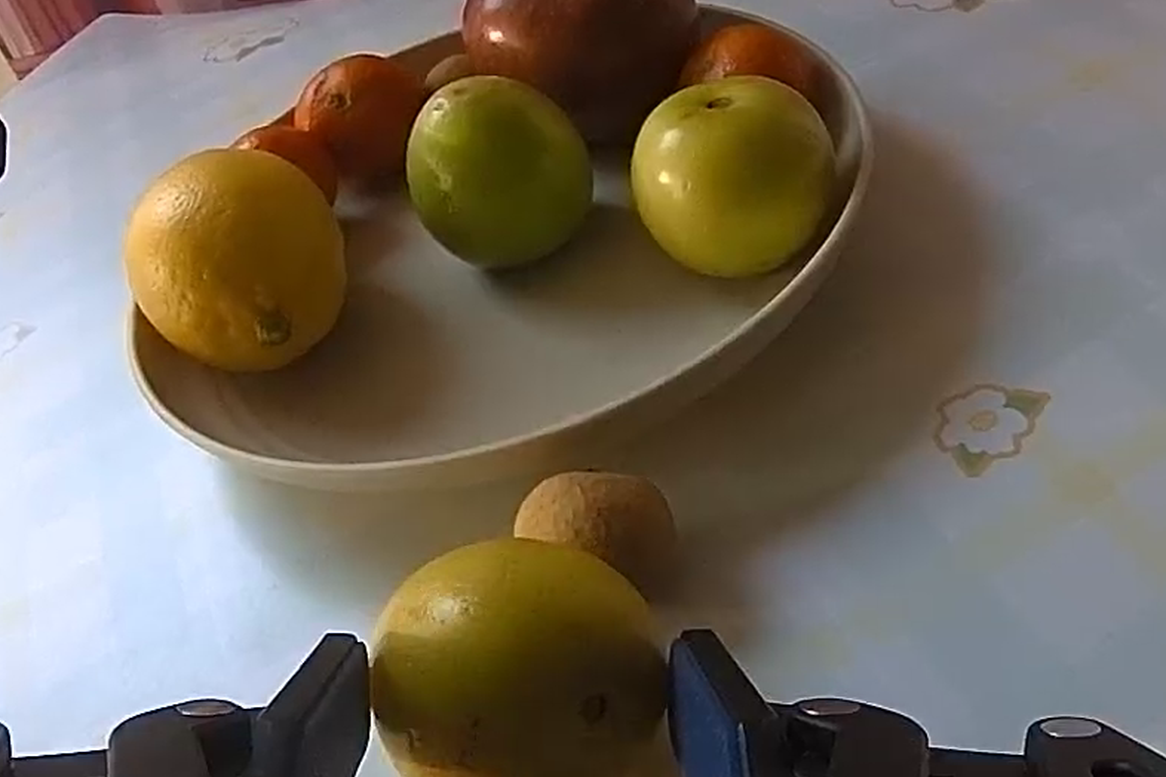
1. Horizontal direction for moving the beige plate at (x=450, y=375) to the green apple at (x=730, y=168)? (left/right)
right
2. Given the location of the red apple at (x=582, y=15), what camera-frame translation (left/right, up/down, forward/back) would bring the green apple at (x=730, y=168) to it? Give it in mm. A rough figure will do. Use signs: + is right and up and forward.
-29, 50, 44
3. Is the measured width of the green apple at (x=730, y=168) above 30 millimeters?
Yes
